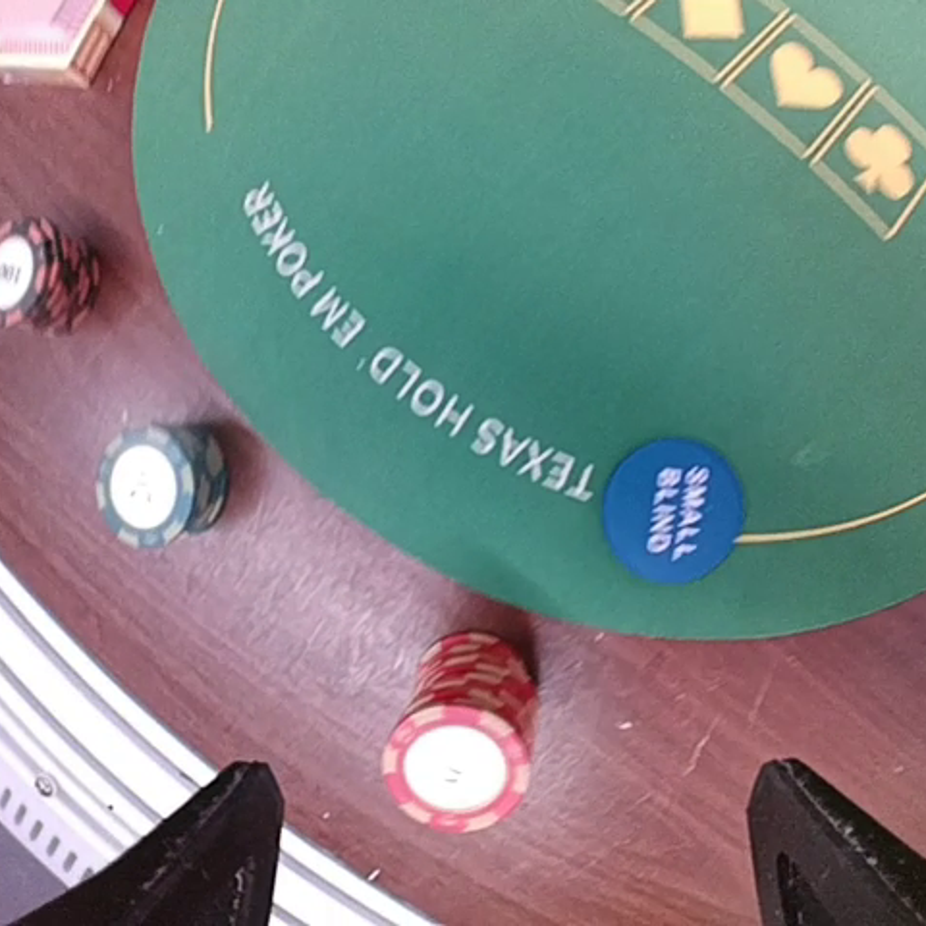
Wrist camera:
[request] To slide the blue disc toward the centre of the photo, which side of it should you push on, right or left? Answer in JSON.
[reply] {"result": "right"}
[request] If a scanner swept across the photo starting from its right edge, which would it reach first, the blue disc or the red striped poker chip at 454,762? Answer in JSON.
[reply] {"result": "the blue disc"}
